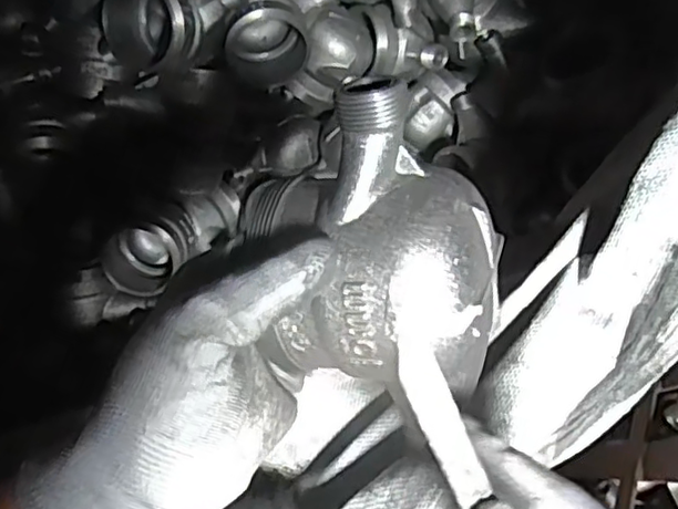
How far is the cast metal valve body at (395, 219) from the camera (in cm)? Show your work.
Endpoints: (395, 79), (294, 393)
True span ≈ 12.0 cm
Apparent span = sqrt((395 - 294)^2 + (393 - 79)^2) = 330 px
Focal length ≈ 700 px
Distance = focal length * true span / apparent span = 700 * 12.0 / 330 = 25.5 cm
